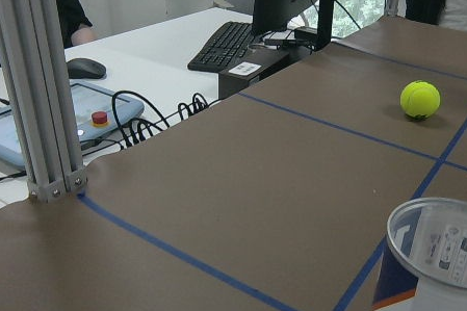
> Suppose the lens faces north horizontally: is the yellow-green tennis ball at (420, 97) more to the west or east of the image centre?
east
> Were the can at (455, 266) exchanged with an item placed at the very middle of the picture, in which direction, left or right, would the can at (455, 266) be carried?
left
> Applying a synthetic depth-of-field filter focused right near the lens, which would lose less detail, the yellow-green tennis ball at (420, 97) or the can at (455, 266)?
the can
